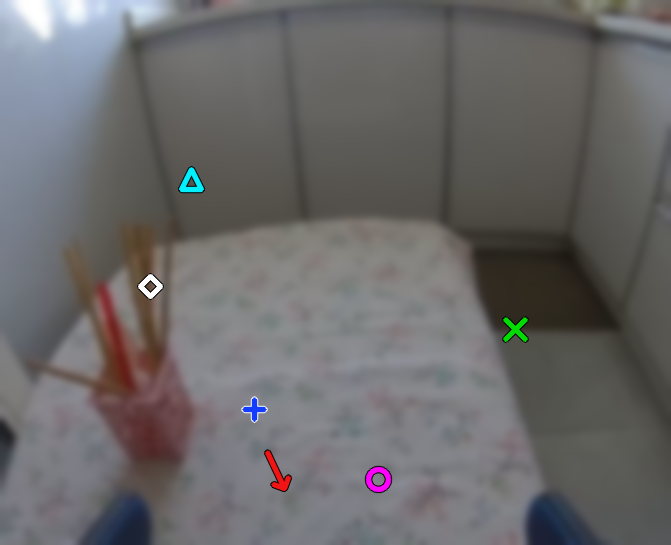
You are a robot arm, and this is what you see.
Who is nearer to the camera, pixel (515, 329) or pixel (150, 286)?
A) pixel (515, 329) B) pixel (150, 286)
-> B
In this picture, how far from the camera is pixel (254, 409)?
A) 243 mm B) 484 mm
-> B
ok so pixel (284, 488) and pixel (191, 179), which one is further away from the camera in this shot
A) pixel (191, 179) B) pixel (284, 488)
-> A
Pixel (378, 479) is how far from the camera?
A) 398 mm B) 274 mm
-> A
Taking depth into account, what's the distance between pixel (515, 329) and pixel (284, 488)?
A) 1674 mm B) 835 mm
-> B
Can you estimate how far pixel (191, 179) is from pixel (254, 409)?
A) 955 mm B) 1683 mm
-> A
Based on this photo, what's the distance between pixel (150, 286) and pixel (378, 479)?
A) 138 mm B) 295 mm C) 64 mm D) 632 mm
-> B
